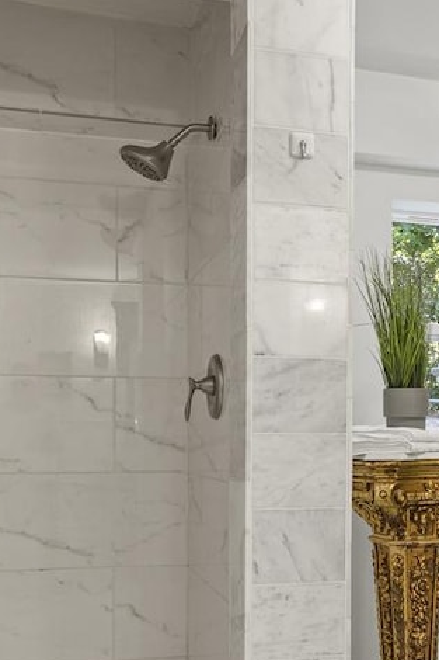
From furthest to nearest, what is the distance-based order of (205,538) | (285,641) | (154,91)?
(154,91) > (205,538) > (285,641)

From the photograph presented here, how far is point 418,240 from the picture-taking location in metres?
3.26

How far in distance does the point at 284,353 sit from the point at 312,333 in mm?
77

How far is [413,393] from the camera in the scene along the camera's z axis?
2.35 metres

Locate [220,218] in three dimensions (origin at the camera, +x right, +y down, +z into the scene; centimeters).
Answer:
(0, -28, 210)

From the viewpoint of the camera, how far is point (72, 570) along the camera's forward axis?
8.14 feet

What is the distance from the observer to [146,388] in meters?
2.61

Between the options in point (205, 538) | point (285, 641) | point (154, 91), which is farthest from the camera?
point (154, 91)

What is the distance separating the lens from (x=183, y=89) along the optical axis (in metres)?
2.69

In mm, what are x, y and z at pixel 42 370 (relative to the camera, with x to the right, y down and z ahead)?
(-551, 130, 2526)

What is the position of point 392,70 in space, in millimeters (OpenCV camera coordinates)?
(626, -923, 3047)

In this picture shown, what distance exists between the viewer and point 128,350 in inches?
102

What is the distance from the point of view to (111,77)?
104 inches

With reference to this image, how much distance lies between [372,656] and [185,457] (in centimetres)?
106

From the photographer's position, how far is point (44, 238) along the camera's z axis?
2.56 meters

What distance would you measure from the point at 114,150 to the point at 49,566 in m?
1.32

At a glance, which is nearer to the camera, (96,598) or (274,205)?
(274,205)

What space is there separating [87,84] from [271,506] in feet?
5.11

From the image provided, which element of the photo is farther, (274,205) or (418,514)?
(418,514)

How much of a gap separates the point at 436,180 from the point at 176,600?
1.86m

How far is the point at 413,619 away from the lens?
89.9 inches

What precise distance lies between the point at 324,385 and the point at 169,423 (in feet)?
3.19
